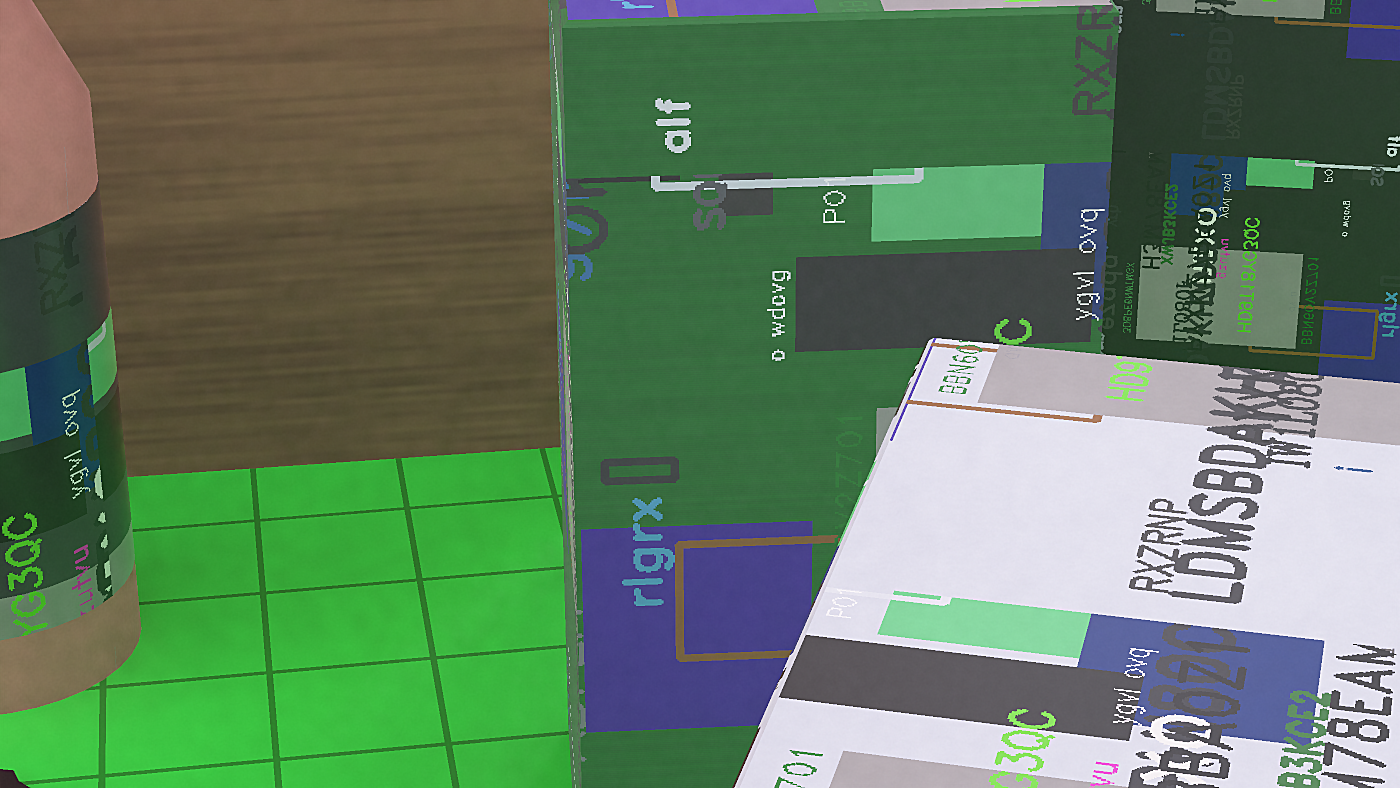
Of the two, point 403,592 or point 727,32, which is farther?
point 403,592

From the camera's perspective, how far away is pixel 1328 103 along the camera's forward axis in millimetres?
572

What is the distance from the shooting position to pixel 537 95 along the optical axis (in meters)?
0.609

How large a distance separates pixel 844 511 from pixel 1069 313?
41 mm

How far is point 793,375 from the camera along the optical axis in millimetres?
412

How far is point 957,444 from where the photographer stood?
264mm

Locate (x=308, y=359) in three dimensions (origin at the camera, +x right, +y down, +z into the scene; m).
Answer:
(-0.079, -0.007, 0.626)

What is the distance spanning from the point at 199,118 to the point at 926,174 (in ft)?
0.780

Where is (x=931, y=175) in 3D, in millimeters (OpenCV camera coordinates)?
(30, -28, 401)

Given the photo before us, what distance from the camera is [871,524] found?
0.823 ft

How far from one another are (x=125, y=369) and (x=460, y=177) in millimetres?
78

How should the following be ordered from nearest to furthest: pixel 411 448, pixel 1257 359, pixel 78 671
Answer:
pixel 78 671, pixel 1257 359, pixel 411 448

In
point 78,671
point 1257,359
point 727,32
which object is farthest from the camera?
point 1257,359

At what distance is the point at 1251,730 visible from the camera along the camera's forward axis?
0.729ft

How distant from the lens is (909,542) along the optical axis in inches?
9.76

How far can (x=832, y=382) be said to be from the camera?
413 mm

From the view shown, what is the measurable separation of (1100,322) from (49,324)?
0.199 metres

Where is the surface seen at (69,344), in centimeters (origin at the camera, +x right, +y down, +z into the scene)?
(-10.8, -0.8, 53.1)

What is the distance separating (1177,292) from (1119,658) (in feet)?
1.208

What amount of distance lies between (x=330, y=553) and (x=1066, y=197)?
238 mm

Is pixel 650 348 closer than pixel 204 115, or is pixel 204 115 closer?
pixel 650 348

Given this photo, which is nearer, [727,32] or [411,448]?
[727,32]

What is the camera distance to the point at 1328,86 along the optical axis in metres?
0.570
